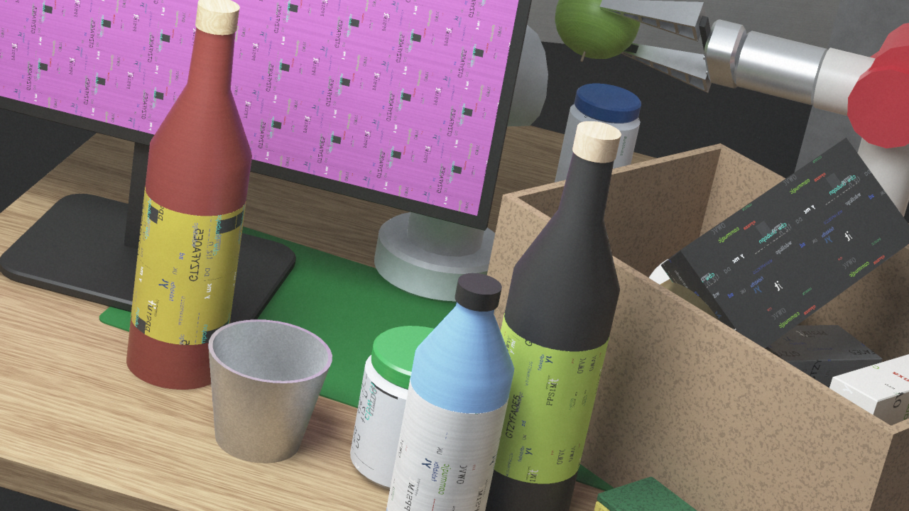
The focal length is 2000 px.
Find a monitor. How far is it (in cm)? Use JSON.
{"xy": [300, 106], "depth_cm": 161.0}
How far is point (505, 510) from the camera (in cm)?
144.6
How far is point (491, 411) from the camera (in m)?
1.355
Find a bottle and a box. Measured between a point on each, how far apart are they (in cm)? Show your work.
Bottle: at (192, 216), depth ≈ 147.1 cm
Box: at (793, 247), depth ≈ 147.8 cm
Gap across the image ≈ 44.4 cm
Depth gap = 147.8 - 147.1 = 0.7 cm
Straight-line distance = √(gap across the image² + depth gap²) = √(44.4² + 0.7²) = 44.4 cm
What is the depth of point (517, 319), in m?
1.391
